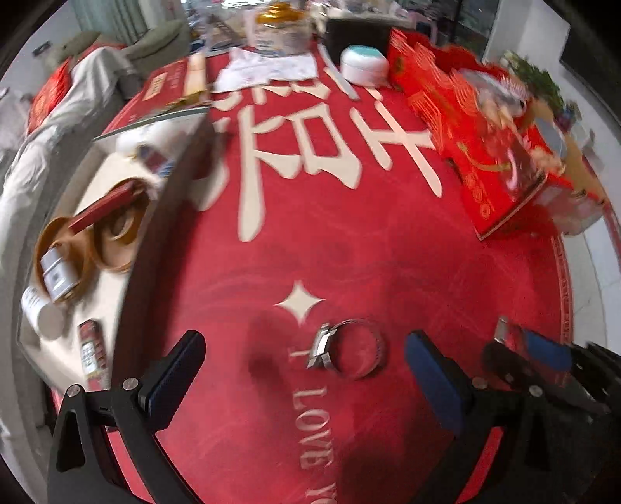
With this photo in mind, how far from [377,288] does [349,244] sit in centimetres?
3.6

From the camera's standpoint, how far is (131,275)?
0.122 meters

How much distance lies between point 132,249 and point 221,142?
134 mm

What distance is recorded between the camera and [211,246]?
0.164 meters

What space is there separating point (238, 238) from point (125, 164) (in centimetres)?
20.2

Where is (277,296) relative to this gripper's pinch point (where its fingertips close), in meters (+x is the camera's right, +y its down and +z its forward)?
(-0.017, -0.015, 0.019)

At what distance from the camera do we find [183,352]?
8.6 centimetres

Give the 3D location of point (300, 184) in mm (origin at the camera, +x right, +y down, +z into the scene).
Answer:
(-3, -64, 182)

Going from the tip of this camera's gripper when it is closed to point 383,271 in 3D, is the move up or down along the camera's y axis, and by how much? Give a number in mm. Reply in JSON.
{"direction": "up", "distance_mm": 30}

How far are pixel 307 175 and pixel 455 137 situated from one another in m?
0.141

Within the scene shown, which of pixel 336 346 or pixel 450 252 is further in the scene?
pixel 450 252

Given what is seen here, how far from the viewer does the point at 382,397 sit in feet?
0.405

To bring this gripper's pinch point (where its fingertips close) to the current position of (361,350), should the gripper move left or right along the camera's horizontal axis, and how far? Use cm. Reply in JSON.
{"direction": "right", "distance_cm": 3.5}

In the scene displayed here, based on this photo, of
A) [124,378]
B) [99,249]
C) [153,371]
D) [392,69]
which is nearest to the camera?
[153,371]

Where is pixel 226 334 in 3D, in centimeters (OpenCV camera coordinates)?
(-4.9, 4.4, 14.1)

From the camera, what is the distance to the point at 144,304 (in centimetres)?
13.8

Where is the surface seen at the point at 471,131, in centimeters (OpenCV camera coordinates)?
(13.4, -10.8, 13.4)

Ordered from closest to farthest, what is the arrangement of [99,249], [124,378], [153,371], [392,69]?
[153,371], [124,378], [99,249], [392,69]

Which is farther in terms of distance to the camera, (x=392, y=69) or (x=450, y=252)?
(x=392, y=69)

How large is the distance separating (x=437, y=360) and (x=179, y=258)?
17.3cm

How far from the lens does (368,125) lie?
0.695 ft

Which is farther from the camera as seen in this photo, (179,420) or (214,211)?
(214,211)

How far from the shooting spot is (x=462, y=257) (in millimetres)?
155

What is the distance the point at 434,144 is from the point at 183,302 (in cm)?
27.3

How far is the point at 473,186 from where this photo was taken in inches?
6.04

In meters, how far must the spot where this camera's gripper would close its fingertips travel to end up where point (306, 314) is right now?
0.015

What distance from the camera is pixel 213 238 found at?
16.7cm
